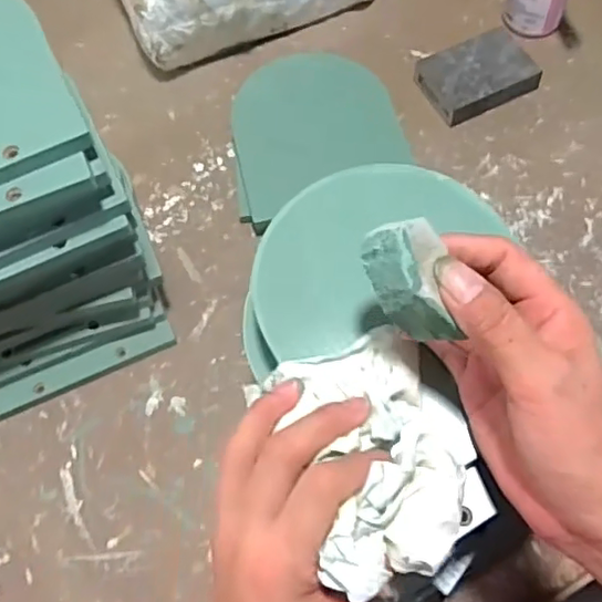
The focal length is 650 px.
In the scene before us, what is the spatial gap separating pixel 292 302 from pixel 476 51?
38.9 cm

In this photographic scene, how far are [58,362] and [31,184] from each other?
0.19 metres

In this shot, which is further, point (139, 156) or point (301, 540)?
point (139, 156)

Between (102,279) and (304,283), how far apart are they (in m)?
0.17

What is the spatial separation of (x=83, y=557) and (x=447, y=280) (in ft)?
1.16

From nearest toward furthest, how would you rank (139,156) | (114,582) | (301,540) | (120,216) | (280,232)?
(301,540), (280,232), (120,216), (114,582), (139,156)

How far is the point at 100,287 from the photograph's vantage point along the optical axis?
0.46 meters

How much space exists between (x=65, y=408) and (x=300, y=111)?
312 mm

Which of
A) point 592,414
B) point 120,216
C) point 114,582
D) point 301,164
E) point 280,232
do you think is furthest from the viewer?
point 301,164

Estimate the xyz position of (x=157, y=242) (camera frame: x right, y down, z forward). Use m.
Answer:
(-0.125, -0.052, 0.576)

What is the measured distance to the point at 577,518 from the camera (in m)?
0.25

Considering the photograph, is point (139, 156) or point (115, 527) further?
point (139, 156)

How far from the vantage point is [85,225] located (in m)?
0.40

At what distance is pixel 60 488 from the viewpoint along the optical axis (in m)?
0.50

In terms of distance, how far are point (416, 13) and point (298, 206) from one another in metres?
0.41

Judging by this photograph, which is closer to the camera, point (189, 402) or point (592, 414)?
point (592, 414)

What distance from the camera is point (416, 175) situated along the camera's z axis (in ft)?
1.24

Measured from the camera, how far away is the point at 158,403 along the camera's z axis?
0.51 meters

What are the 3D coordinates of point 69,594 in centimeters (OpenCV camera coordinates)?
(-15.5, 19.6, 46.6)

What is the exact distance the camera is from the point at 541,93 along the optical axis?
24.23 inches

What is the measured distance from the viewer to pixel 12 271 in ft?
1.33

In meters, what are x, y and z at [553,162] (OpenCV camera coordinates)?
(0.233, -0.128, 0.580)

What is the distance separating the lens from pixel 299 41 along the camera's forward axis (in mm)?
663
